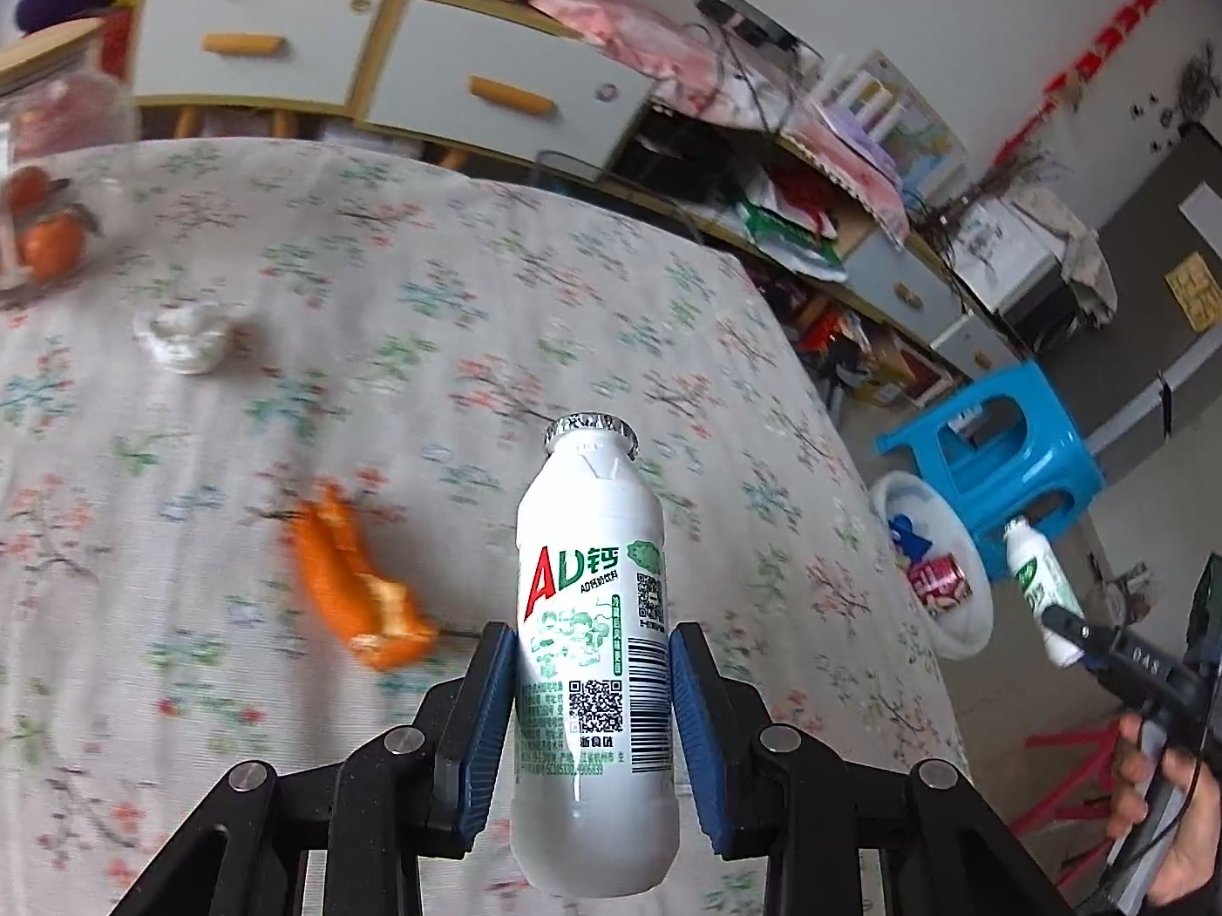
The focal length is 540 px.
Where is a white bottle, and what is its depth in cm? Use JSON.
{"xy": [594, 812], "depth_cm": 9.1}
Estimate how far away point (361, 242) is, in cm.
26.0
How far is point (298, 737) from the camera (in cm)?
13.8
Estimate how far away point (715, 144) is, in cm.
73.9
